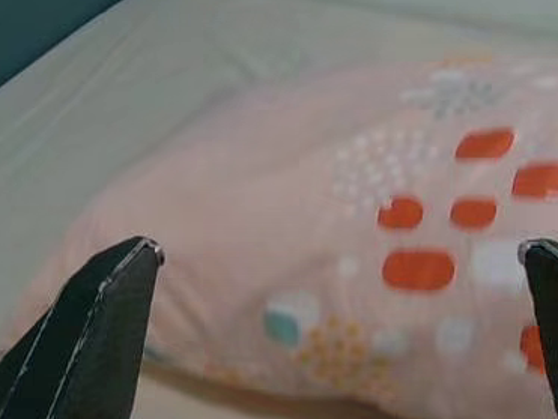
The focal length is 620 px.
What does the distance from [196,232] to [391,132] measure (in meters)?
0.137

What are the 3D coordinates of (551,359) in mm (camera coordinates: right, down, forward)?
(45, 25, 102)

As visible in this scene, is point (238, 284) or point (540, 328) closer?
point (540, 328)

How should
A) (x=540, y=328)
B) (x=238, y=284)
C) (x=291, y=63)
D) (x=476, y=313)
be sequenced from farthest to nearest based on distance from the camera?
(x=291, y=63) → (x=238, y=284) → (x=476, y=313) → (x=540, y=328)

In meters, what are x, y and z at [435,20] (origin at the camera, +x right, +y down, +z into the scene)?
(0.236, -0.286, 0.903)

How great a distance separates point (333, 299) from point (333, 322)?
12 millimetres

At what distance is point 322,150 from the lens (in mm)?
388

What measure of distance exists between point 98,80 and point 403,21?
445mm

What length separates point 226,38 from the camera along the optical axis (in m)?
0.878

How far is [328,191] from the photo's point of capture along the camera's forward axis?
36.1 cm

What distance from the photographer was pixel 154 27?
91.1 centimetres

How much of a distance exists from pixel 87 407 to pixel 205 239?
12.10 inches

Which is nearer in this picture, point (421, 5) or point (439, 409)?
point (439, 409)

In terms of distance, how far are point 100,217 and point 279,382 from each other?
0.171m

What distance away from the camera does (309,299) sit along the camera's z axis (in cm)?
34.2

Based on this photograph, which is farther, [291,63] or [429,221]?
[291,63]

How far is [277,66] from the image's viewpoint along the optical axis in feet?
2.689

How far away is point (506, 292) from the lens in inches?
11.23

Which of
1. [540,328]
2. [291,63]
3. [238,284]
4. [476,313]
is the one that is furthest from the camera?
[291,63]

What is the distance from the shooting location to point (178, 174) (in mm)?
427

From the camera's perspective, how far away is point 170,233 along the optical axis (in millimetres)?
400

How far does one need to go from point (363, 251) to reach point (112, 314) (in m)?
0.250

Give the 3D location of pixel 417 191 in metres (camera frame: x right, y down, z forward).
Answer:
(0.075, -0.010, 0.332)
